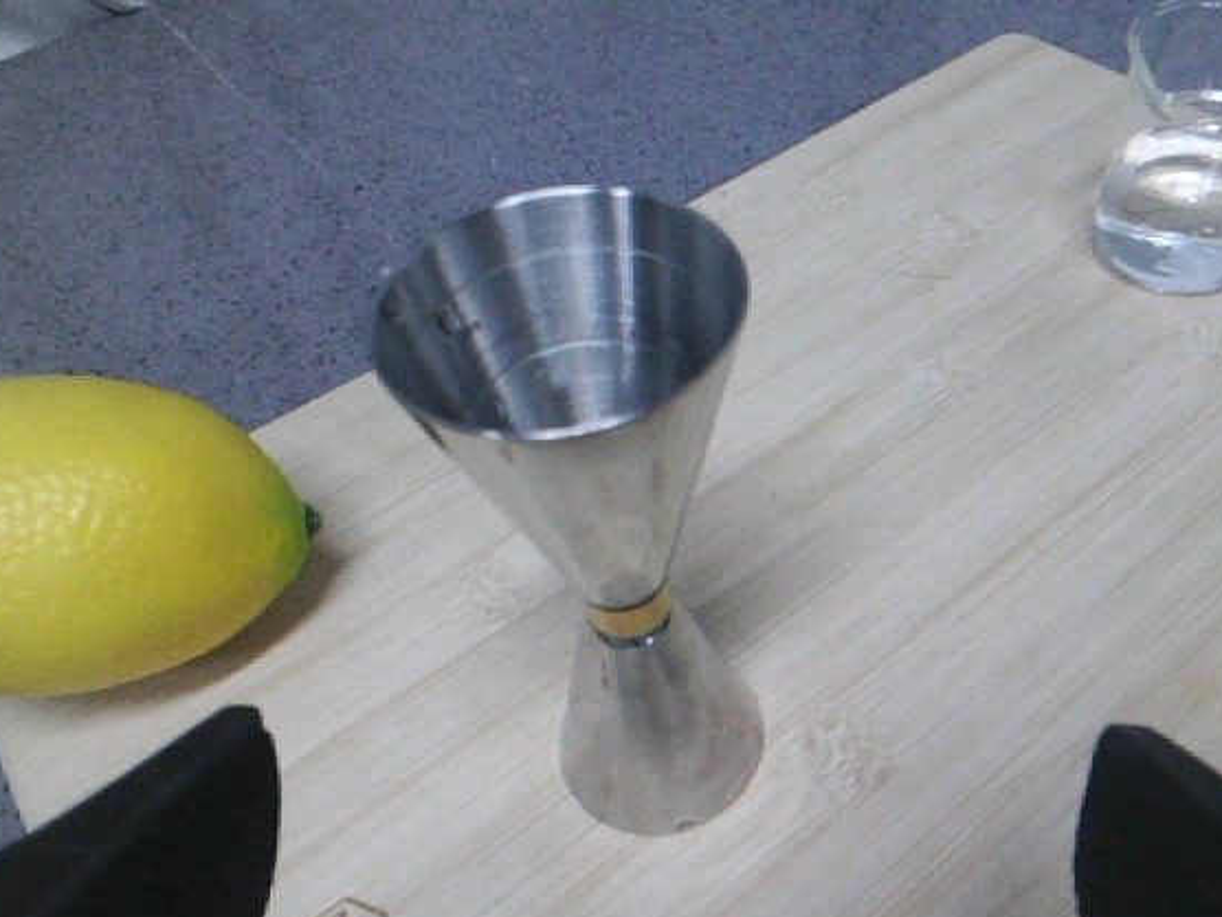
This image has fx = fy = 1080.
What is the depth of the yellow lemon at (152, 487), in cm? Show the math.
True size ≈ 5.8 cm
Opposite edges: (152, 385), (152, 674)
Apparent size = 674 - 385 = 289 px
Distance from the camera = focal length * true size / apparent size = 1080 * 5.8 / 289 = 21.7 cm
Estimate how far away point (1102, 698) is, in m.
0.217
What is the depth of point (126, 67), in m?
0.473
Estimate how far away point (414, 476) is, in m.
0.275
